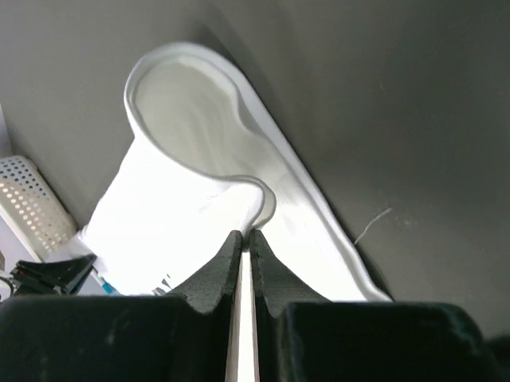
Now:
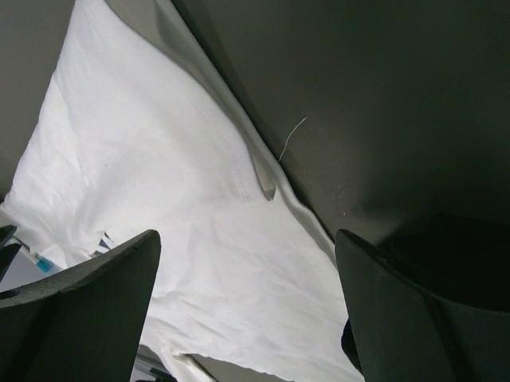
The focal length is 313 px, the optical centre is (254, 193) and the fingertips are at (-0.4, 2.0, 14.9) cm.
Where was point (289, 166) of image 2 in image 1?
[365, 247]
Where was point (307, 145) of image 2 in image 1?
[389, 234]
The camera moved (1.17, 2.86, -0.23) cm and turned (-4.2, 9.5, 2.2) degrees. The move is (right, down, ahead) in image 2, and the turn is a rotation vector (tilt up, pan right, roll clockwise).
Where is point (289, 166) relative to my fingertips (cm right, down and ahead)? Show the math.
Same point in image 1: (365, 247)
Lens distortion: small
Corrected for the turn = (365, 247) rotated by (4.2, -9.5, -2.2) degrees = (310, 219)
Disparity in y = 219 - 166 = 53 px
Pixels from centre = 219 - 193 = 26 px
Depth = (focal length * move down - pixels from centre * move ahead) / disparity = (313 * 2.86 - 26 * (-0.23)) / 53 = (895.18 - (-5.98)) / 53 = 901.16 / 53 = 17.0 cm
Right of the camera = (x - centre x) * depth / focal length = (289 - 254) * 17.0 / 313 = 1.9 cm
Down from the camera = (y - centre y) * depth / focal length = (166 - 193) * 17.0 / 313 = -1.5 cm
Offset = (right, down, depth) - fingertips = (1.9, -1.5, 17.0) - (-0.4, 2.0, 14.9) = (2.3, -3.5, 2.1) cm
Would the fingertips close on that exact spot? no
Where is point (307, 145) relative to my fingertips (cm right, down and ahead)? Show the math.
Same point in image 1: (389, 234)
Lens distortion: small
Corrected for the turn = (389, 234) rotated by (4.2, -9.5, -2.2) degrees = (331, 205)
Disparity in y = 205 - 145 = 60 px
Pixels from centre = 205 - 193 = 12 px
Depth = (focal length * move down - pixels from centre * move ahead) / disparity = (313 * 2.86 - 12 * (-0.23)) / 60 = (895.18 - (-2.76)) / 60 = 897.94 / 60 = 15.0 cm
Right of the camera = (x - centre x) * depth / focal length = (307 - 254) * 15.0 / 313 = 2.5 cm
Down from the camera = (y - centre y) * depth / focal length = (145 - 193) * 15.0 / 313 = -2.3 cm
Offset = (right, down, depth) - fingertips = (2.5, -2.3, 15.0) - (-0.4, 2.0, 14.9) = (2.9, -4.3, 0.1) cm
Would the fingertips close on that exact spot? no
